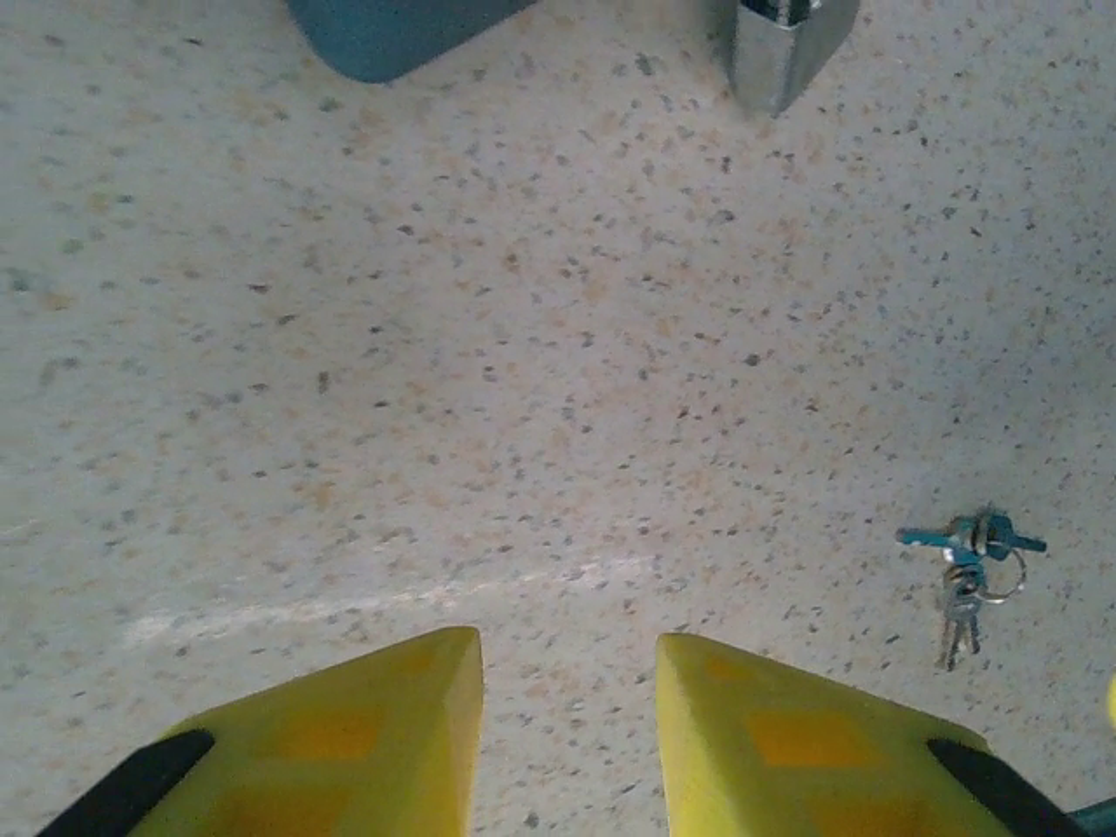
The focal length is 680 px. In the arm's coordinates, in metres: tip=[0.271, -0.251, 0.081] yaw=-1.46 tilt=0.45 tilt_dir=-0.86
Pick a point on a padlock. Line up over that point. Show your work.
Padlock: at (789, 44)
Where the gripper would land: (457, 503)
Gap right in the image ≈ 0.062 m
Gap up in the image ≈ 0.096 m
Image right, in the arm's axes = (cos(yaw), sin(yaw)) = (cos(-1.46), sin(-1.46)) = (0.111, -0.994)
Image up, in the arm's axes = (-sin(yaw), cos(yaw)) = (0.994, 0.111)
Move = gap right × image right + gap up × image up = 0.062 × (0.111, -0.994) + 0.096 × (0.994, 0.111) = (0.102, -0.051) m
New position = tip + move = (0.271, -0.251) + (0.102, -0.051) = (0.373, -0.302) m
Length of the move = √(0.102² + (-0.051)²) = 0.114 m
Lined up before moving (within 0.02 m)? 0.114 ≥ 0.02, so no
